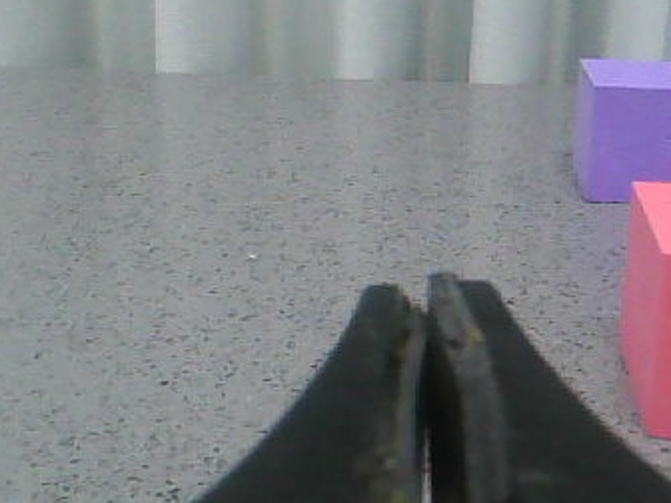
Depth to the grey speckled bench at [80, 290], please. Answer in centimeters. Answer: 39.5
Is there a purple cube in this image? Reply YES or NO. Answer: YES.
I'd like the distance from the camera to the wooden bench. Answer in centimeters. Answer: Can't see any wooden bench.
